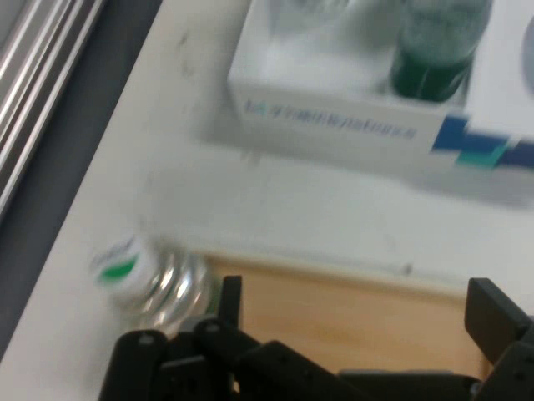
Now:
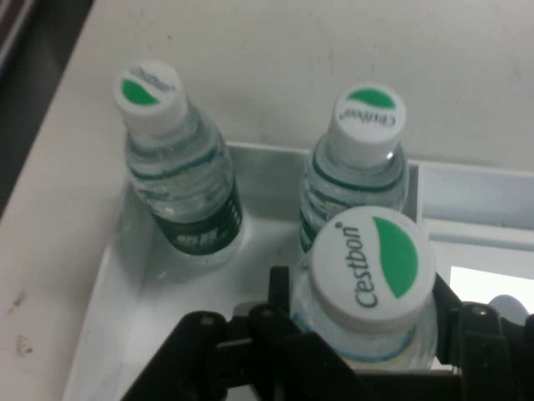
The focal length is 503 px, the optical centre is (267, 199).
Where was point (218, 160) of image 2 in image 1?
out of view
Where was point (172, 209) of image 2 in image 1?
out of view
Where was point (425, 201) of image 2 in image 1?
out of view
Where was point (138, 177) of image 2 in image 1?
out of view
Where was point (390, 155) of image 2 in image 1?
out of view
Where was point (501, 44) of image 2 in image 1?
out of view
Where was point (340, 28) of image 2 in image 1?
out of view
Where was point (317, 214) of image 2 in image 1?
out of view
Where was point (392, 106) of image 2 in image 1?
out of view
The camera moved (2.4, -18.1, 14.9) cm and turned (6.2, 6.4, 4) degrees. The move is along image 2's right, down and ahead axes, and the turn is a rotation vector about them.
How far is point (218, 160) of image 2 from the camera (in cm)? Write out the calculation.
In image 1: out of view, so can't triangulate
Depth ≈ 28.3 cm
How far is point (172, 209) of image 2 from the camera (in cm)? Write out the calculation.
In image 1: out of view, so can't triangulate
Depth ≈ 29.3 cm
